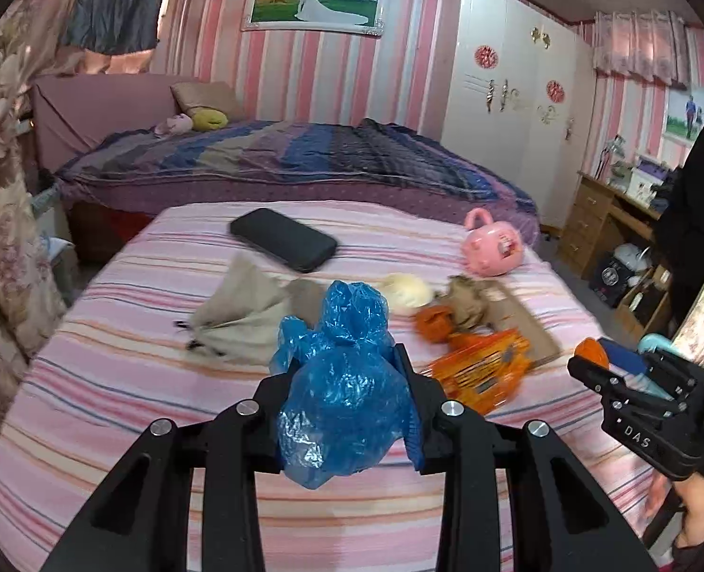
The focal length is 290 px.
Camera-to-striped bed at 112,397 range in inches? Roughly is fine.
6 inches
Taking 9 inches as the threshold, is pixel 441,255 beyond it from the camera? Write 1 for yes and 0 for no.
1
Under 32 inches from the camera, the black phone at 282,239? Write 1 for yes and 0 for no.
1
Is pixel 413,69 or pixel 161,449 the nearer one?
pixel 161,449
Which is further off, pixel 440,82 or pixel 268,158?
pixel 440,82
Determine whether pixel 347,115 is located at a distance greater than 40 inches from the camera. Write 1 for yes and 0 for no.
1
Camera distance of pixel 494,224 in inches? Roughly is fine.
15 inches
